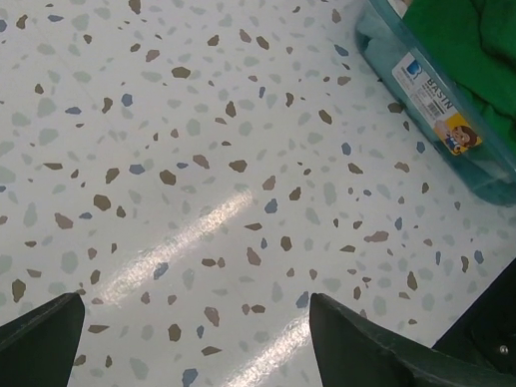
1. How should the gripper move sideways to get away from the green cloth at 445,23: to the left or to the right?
left
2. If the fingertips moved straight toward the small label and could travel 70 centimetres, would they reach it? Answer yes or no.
yes
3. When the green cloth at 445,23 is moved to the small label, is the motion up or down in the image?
down
